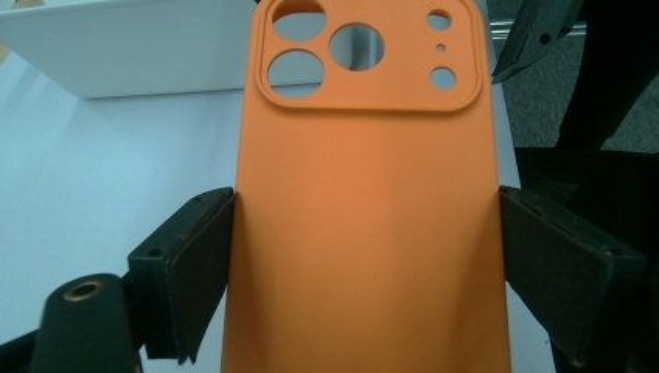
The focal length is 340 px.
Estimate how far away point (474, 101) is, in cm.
9.1
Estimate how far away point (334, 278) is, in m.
0.082
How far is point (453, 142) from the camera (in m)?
0.089
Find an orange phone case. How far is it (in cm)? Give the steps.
Pixel: (367, 292)
Opposite edges: (237, 186), (496, 186)
Apparent size = 496 − 237 = 259 px
Actual size ≈ 6.7 cm
Distance from the camera = focal length × actual size ÷ apparent size = 340 × 6.7 ÷ 259 = 8.8 cm
